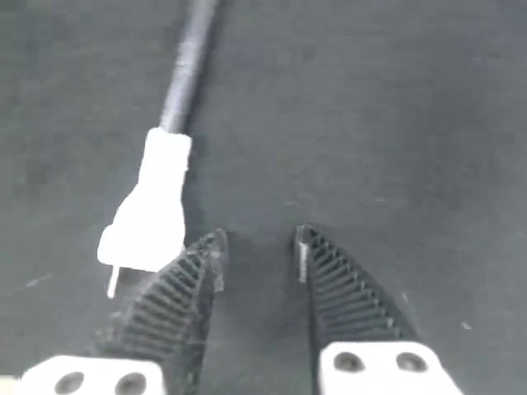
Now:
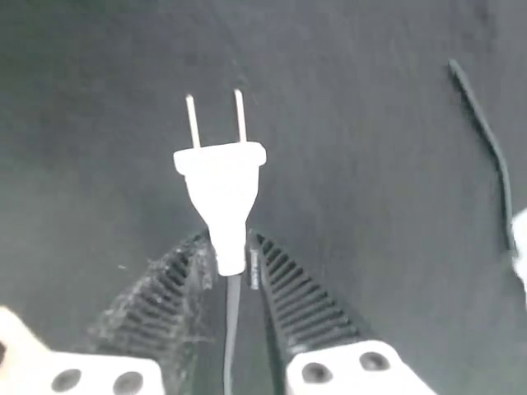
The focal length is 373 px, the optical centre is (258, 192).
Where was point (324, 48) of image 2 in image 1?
out of view
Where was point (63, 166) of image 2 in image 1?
out of view
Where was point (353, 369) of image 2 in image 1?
on the gripper
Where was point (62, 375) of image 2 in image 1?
on the gripper
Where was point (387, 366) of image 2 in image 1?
on the gripper
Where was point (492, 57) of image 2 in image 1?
out of view
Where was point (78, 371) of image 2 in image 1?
on the gripper
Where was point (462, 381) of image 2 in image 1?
out of view
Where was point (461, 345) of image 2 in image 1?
out of view
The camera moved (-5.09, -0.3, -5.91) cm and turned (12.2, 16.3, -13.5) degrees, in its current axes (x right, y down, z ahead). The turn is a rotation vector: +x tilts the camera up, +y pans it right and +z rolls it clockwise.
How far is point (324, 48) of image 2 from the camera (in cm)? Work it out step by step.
In image 1: out of view, so can't triangulate
Depth ≈ 15.2 cm
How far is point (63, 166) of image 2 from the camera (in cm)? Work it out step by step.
In image 1: out of view, so can't triangulate
Depth ≈ 12.7 cm
